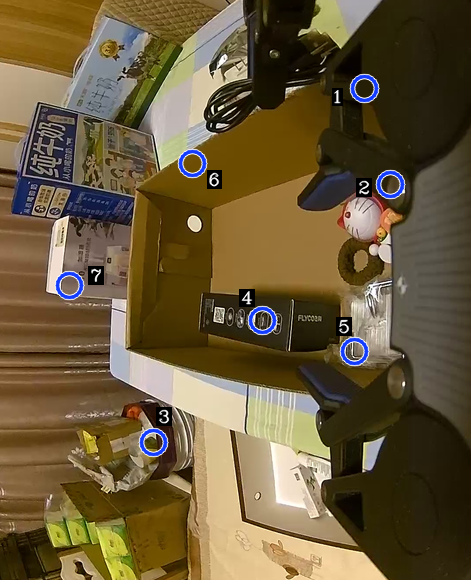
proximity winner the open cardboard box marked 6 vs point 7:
the open cardboard box marked 6
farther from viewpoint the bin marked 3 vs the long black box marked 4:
the bin
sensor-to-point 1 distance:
65 mm
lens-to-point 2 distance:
62 mm
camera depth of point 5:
263 mm
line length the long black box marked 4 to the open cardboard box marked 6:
183 mm
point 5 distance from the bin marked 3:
945 mm
